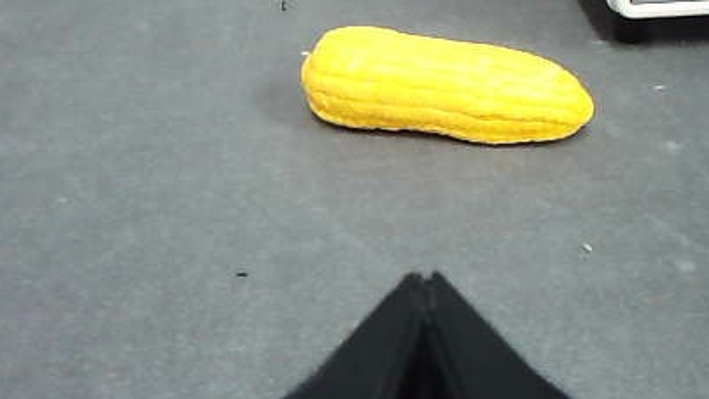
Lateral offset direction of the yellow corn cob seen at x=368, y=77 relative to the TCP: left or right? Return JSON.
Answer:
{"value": "left"}
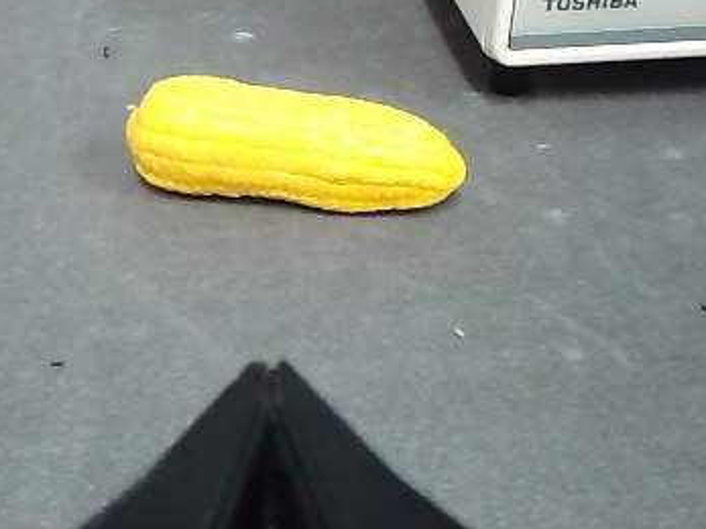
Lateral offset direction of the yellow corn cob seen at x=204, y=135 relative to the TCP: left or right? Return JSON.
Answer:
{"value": "left"}
